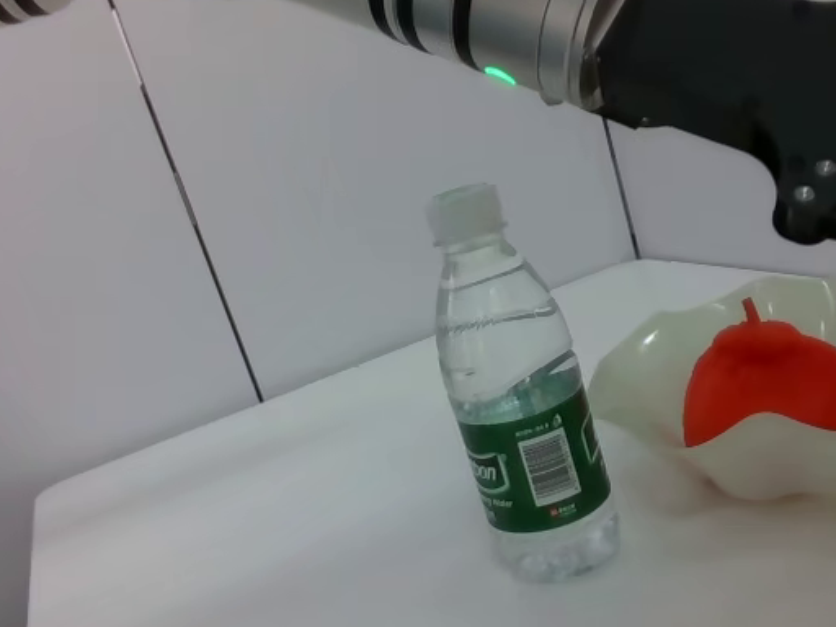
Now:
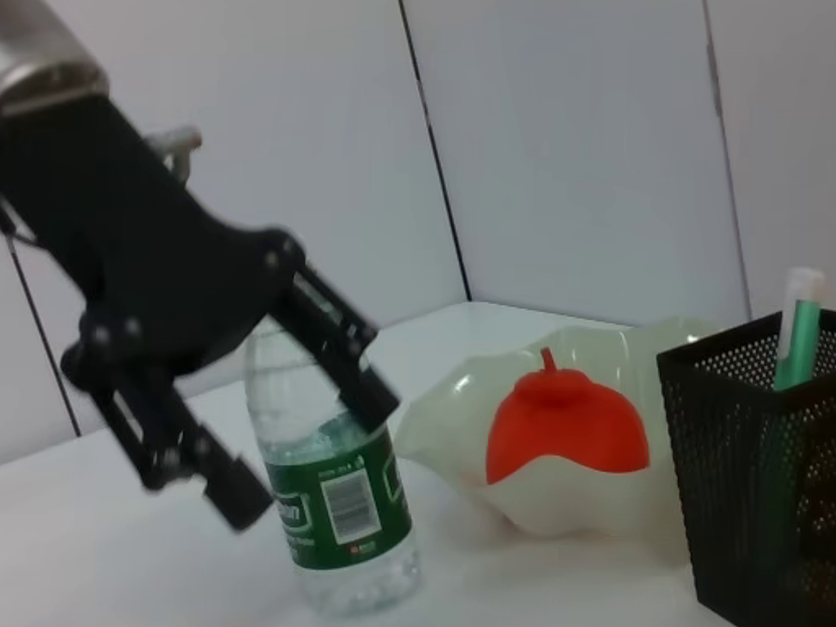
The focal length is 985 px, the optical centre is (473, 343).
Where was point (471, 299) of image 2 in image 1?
[640, 257]
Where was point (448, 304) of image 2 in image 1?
[615, 263]
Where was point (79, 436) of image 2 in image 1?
[261, 402]
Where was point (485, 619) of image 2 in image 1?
[697, 587]
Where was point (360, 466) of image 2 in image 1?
[557, 425]
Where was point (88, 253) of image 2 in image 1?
moved
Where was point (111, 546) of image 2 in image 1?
[302, 507]
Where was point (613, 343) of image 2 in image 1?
[815, 294]
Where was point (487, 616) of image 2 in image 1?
[698, 584]
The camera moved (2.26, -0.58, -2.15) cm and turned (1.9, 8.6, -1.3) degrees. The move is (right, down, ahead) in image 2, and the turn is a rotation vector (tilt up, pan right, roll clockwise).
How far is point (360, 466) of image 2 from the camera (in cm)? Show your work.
In image 1: (557, 425)
Lens distortion: small
With the camera's turn undone = (557, 425) rotated by (-1.9, -8.6, 1.3) degrees = (407, 458)
Parallax in x = 407 - 360 = 47 px
Pixels from centre = 407 - 473 = -66 px
Depth = (focal length × move right - pixels from centre × move ahead) / parallax = (985 × 2.26 - (-66) × (-2.15)) / 47 = (2226.1 - 141.9) / 47 = 2084.2 / 47 = 44.3 cm
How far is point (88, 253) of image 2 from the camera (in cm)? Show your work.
In image 1: it moved, so can't triangulate
Depth by eye ≈ 31.6 cm
